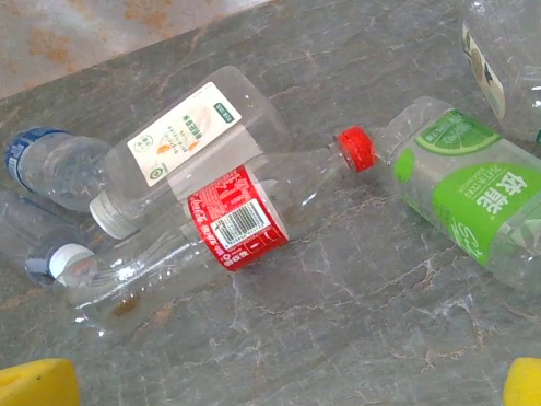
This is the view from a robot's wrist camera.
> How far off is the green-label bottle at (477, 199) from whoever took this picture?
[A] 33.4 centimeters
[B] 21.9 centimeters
B
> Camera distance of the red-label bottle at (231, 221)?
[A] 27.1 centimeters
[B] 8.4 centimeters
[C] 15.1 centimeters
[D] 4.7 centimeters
A
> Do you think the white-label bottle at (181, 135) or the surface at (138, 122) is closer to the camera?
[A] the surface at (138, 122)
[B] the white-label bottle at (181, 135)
B
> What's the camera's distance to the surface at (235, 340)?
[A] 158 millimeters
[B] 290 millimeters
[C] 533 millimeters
B
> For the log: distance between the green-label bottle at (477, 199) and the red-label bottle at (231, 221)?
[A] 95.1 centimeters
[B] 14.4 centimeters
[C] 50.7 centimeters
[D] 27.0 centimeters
B
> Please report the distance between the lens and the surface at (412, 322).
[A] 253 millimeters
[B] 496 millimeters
A
